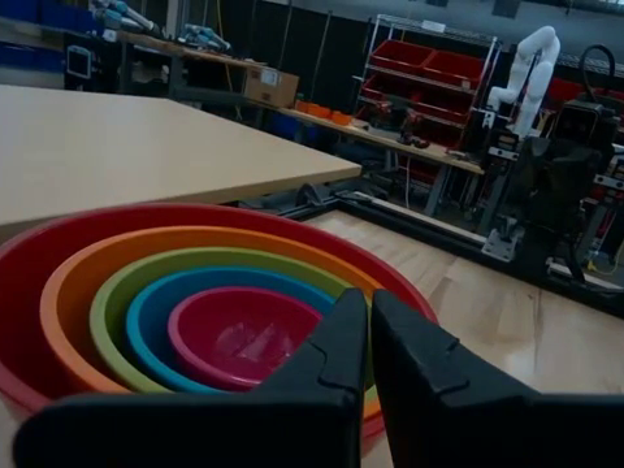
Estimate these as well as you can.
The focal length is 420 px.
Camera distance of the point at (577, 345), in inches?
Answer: That's 20.3 in.
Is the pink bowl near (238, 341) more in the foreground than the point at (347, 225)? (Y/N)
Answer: Y
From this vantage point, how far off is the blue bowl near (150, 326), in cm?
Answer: Approximately 27.4 cm.
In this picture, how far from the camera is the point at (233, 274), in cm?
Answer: The camera is 34.2 cm from the point at (233, 274).
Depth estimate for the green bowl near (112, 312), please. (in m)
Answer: Depth: 0.260 m.
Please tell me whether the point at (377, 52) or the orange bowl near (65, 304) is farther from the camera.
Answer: The point at (377, 52) is deeper.
